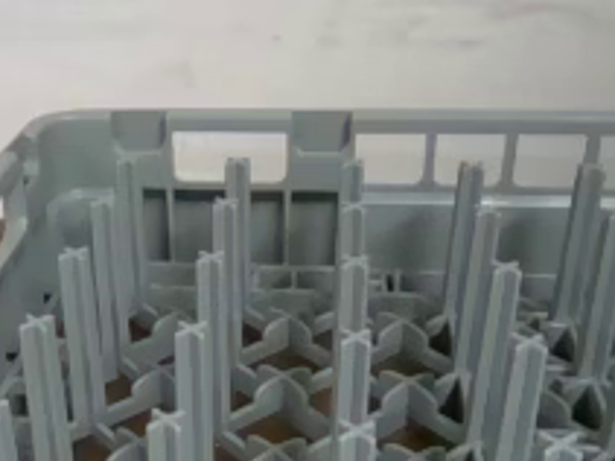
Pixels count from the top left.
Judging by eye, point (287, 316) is 18 inches from the camera.
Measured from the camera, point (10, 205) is 18 inches away.
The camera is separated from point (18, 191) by 18 inches.
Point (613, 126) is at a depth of 20 inches.
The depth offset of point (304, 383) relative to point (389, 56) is -7 inches.
